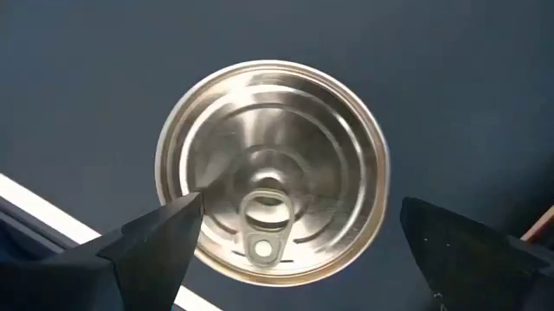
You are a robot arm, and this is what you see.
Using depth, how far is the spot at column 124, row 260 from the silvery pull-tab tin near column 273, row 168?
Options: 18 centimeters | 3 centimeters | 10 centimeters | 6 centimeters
6 centimeters
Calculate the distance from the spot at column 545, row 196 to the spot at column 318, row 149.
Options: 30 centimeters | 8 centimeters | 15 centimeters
15 centimeters
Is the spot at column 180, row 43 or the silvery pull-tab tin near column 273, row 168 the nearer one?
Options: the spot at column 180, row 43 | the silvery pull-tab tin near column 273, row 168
the silvery pull-tab tin near column 273, row 168
